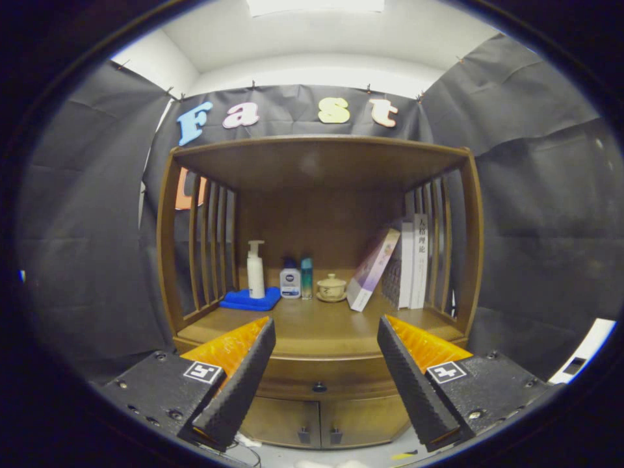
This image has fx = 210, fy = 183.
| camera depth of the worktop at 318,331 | 0.38 m |
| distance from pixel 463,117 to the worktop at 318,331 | 1.27 m |
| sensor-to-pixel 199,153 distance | 0.31 m |
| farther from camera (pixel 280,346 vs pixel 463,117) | pixel 463,117 |
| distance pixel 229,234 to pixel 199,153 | 0.40 m |
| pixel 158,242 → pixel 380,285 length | 0.62 m |
